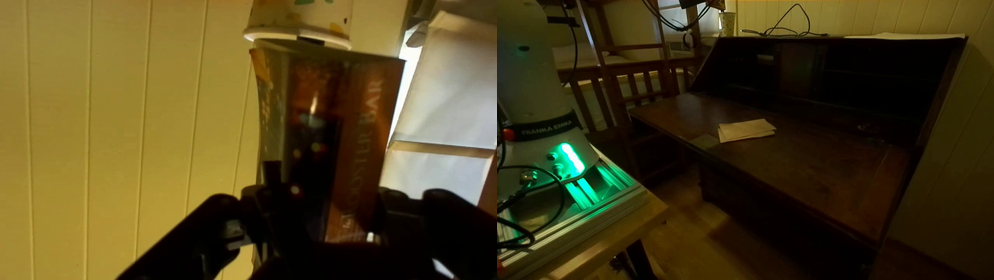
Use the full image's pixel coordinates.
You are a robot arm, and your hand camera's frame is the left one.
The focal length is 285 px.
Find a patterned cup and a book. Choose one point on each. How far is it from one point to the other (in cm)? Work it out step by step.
Patterned cup: pixel (301, 18), depth: about 19.2 cm
Book: pixel (330, 131), depth: about 11.3 cm
Gap in the image plane: about 8.0 cm
Depth gap = 19.2 - 11.3 = 7.9 cm
Straight-line distance = sqrt(gap in the image plane^2 + depth gap^2) = sqrt(8.0^2 + 7.9^2) = 11.2 cm
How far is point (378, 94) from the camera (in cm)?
10.7
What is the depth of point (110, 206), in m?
0.488
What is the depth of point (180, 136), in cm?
48.2
